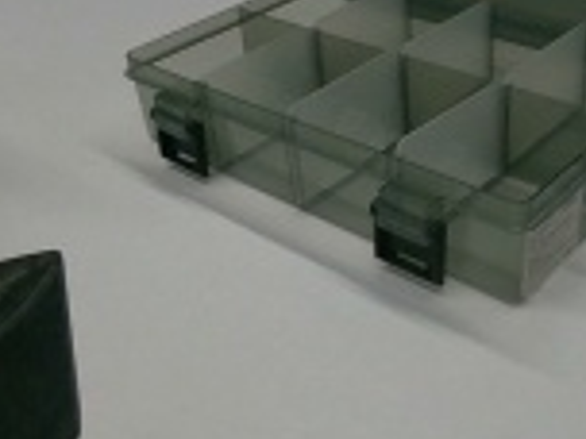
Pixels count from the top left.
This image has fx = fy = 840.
The 3D distance between point (526, 75) and point (449, 194) comes to 84 mm.
The distance from the camera to point (225, 1) is 514 mm.
Seen from the camera, point (9, 321) lies at a depth of 74 mm.
Point (526, 75) lies at roughly 309 mm from the camera.
Along the camera's viewing axis, point (109, 13) is 516 mm out.
The camera sees point (86, 306) at a depth of 290 mm.
